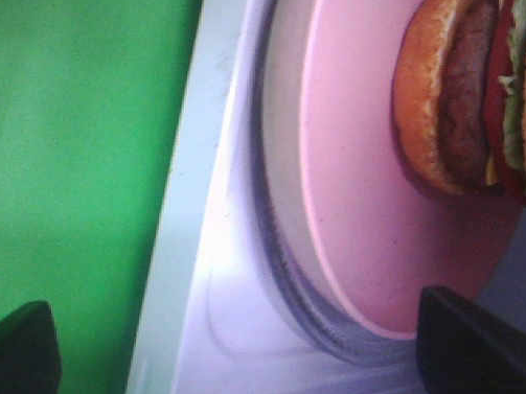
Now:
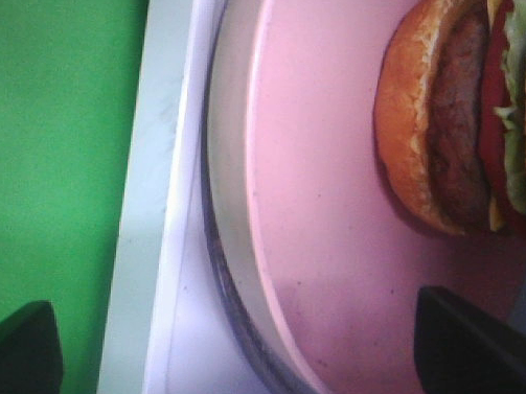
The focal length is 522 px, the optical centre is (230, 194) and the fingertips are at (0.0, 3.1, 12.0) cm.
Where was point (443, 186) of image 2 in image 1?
[450, 144]
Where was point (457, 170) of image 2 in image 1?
[462, 130]
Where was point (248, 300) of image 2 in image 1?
[287, 218]
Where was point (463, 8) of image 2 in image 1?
out of view
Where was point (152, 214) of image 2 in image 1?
[204, 151]
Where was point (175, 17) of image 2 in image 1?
out of view
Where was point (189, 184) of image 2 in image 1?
[238, 126]
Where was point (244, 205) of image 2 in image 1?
[296, 131]
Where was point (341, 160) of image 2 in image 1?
[362, 119]
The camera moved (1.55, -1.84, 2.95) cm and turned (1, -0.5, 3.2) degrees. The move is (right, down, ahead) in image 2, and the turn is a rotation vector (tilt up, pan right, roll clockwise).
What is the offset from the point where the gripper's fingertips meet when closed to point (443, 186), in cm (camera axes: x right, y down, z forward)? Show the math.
In image 1: (450, 144)
Lens distortion: small
Corrected for the turn = (450, 144) rotated by (-1, 0.5, -3.2) degrees = (452, 141)
Parallax in y = 141 - 186 = -45 px
Pixels from centre = 141 - 194 = -53 px
Depth = (focal length * move down - pixels from centre * move ahead) / parallax = (522 * (-1.84) - (-53) * 2.95) / (-45) = (-960.48 - (-156.35)) / (-45) = -804.13 / (-45) = 17.9 cm
Right of the camera = (x - centre x) * depth / focal length = (443 - 230) * 17.9 / 522 = 7.3 cm
Down from the camera = (y - centre y) * depth / focal length = (186 - 194) * 17.9 / 522 = -0.3 cm
From the fingertips = (right, down, depth) - fingertips = (7.3, -0.3, 17.9) - (0.0, 3.1, 12.0) = (7.3, -3.4, 5.9) cm
Is that point where the fingertips would close? no
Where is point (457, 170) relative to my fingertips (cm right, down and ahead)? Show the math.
In image 1: (462, 130)
Lens distortion: small
Corrected for the turn = (462, 130) rotated by (-1, 0.5, -3.2) degrees = (463, 126)
Parallax in y = 126 - 170 = -44 px
Pixels from centre = 126 - 194 = -68 px
Depth = (focal length * move down - pixels from centre * move ahead) / parallax = (522 * (-1.84) - (-68) * 2.95) / (-44) = (-960.48 - (-200.6)) / (-44) = -759.88 / (-44) = 17.3 cm
Right of the camera = (x - centre x) * depth / focal length = (457 - 230) * 17.3 / 522 = 7.5 cm
Down from the camera = (y - centre y) * depth / focal length = (170 - 194) * 17.3 / 522 = -0.8 cm
From the fingertips = (right, down, depth) - fingertips = (7.5, -0.8, 17.3) - (0.0, 3.1, 12.0) = (7.5, -3.9, 5.3) cm
Is that point where the fingertips would close? no
